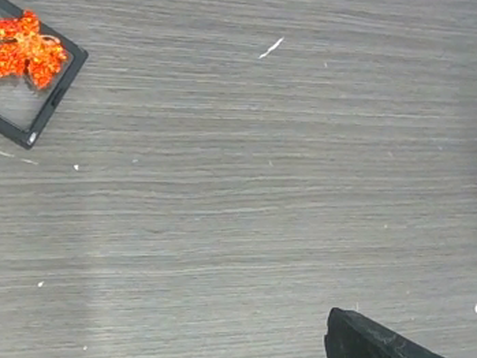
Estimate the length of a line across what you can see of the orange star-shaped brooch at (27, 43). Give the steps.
True size ≈ 3.8 cm
Edges: (27, 11), (29, 77)
Size in the image = √((29 − 27)² + (77 − 11)²) = 66 px
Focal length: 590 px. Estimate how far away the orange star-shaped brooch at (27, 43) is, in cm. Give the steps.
Depth = focal length × true size / size in the image = 590 × 3.8 / 66 = 34.0 cm
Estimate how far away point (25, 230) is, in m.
0.34
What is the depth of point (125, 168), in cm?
36.3
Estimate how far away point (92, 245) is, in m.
0.35
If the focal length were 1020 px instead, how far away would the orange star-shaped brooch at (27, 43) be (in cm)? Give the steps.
Depth = focal length × true size / size in the image = 1020 × 3.8 / 66 = 58.7 cm
